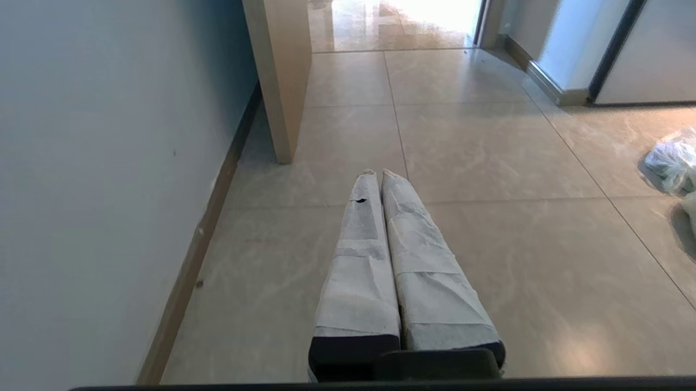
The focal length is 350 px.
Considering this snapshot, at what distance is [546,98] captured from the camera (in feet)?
4.986

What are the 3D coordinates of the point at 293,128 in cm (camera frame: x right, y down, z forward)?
(-19.6, -25.7, 126.1)

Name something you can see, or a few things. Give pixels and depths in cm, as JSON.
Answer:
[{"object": "grey floor tiles", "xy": [489, 152], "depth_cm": 124.7}]

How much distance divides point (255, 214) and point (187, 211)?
217mm

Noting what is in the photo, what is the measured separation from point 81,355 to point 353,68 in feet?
5.273

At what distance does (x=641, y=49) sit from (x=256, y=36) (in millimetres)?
1333

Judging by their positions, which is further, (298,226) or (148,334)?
(298,226)

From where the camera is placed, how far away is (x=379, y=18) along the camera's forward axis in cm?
236.0

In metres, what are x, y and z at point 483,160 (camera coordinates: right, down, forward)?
(0.456, -0.140, 1.216)

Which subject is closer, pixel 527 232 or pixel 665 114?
pixel 527 232

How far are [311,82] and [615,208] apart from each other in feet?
4.222

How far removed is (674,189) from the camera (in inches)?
41.82

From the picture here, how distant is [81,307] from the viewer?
52.4 cm

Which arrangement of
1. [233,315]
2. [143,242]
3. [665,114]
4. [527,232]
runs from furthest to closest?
[665,114] > [527,232] > [233,315] > [143,242]

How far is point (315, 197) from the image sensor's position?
1101 millimetres

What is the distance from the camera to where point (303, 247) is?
37.73 inches

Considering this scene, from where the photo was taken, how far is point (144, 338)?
0.681 metres

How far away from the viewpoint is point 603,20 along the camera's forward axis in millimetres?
1242
